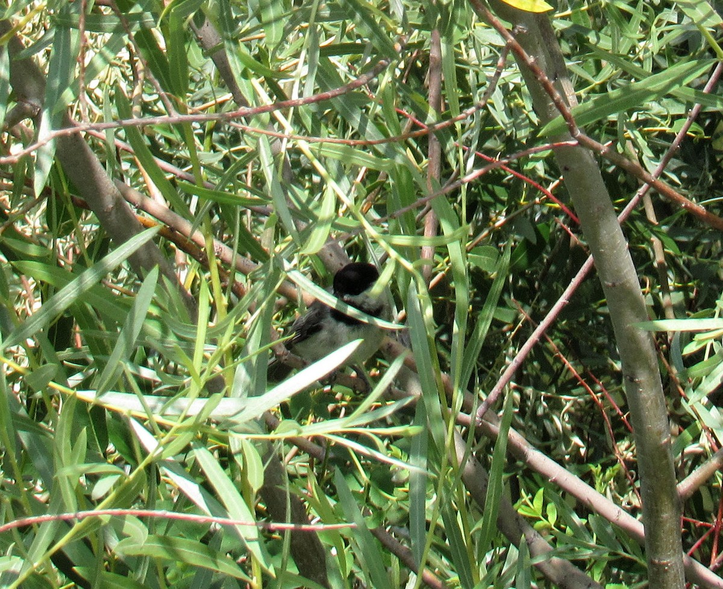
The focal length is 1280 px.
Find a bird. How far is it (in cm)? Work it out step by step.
Location: (340, 324)
Opposite edges: (304, 359), (378, 271)
Size in pixels = sqrt((378 - 304)^2 + (359 - 271)^2) = 115 px
True size ≈ 6.2 cm
Distance = focal length * true size / size in pixels = 1280 * 6.2 / 115 = 69.0 cm
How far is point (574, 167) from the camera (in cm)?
39.6
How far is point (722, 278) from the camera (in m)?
0.610
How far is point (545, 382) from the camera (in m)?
0.645
